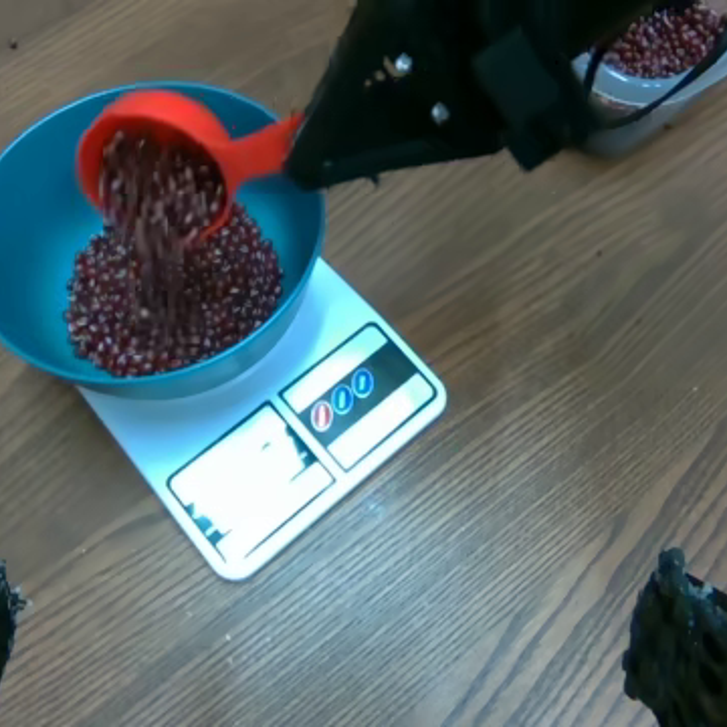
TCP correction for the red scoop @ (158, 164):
70 millimeters left, 28 millimeters up
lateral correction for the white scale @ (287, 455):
Left
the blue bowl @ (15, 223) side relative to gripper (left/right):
Left
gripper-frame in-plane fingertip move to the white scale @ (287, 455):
22 millimeters left, 119 millimeters down
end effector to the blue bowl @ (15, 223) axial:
252 millimeters
